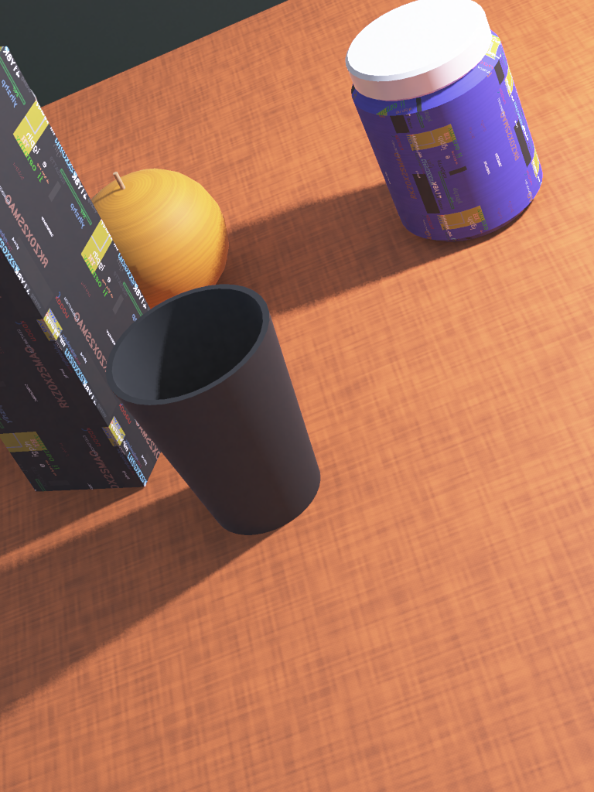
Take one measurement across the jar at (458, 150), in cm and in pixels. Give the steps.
Physical size ~ 12.5 cm
Edges: (401, 6), (491, 232)
Apparent size = sqrt((491 - 401)**2 + (232 - 6)**2) = 243 px
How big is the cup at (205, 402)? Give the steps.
Physical size ~ 11.3 cm
Edges: (172, 297), (247, 534)
Apparent size = sqrt((247 - 172)**2 + (534 - 297)**2) = 249 px
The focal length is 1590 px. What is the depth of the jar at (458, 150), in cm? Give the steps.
Depth = focal length * physical size / apparent size = 1590 * 12.5 / 243 = 81.8 cm
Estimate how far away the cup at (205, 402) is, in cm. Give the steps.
Depth = focal length * physical size / apparent size = 1590 * 11.3 / 249 = 72.2 cm
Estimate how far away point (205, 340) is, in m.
0.72
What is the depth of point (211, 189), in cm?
96.5
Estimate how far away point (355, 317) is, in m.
0.82
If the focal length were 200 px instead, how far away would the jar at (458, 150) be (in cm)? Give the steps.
Depth = focal length * physical size / apparent size = 200 * 12.5 / 243 = 10.3 cm
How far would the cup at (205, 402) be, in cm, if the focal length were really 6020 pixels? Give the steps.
Depth = focal length * physical size / apparent size = 6020 * 11.3 / 249 = 273.2 cm
